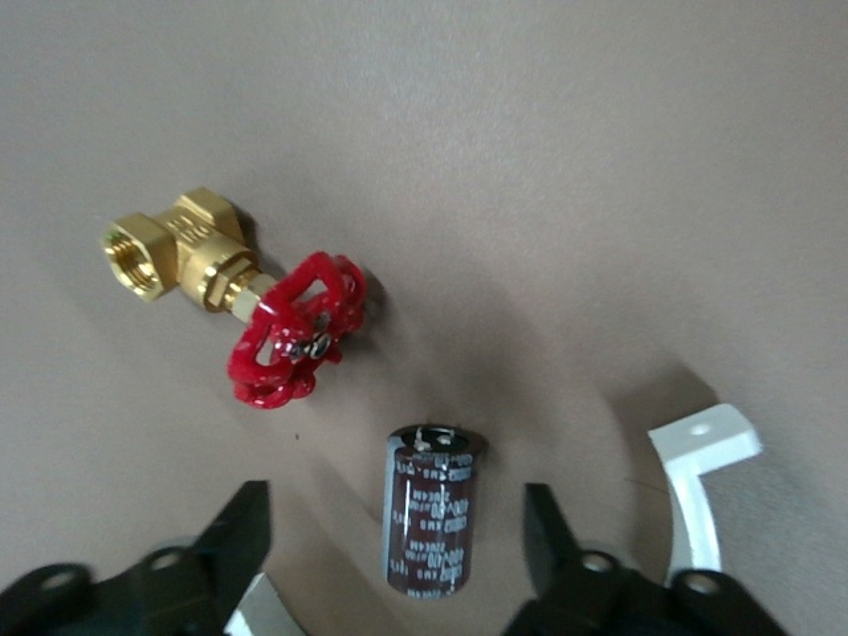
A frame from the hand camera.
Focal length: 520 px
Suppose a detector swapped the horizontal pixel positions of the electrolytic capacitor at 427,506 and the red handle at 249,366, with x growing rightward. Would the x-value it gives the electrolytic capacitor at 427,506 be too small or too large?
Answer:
too small
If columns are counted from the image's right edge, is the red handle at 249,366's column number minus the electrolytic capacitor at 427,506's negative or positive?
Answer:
positive
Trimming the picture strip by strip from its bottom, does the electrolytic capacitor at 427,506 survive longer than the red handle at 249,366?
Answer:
no
